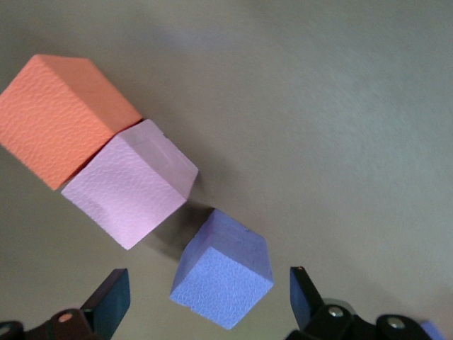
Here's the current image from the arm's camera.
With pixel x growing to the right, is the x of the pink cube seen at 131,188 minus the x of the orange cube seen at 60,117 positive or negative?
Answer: Positive
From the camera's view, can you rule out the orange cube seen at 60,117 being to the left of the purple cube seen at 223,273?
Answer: No
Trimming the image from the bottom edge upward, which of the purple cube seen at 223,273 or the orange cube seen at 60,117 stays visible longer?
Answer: The orange cube
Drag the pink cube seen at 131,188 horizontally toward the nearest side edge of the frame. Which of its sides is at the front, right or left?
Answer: Left
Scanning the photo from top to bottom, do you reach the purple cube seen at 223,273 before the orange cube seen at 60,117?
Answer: No
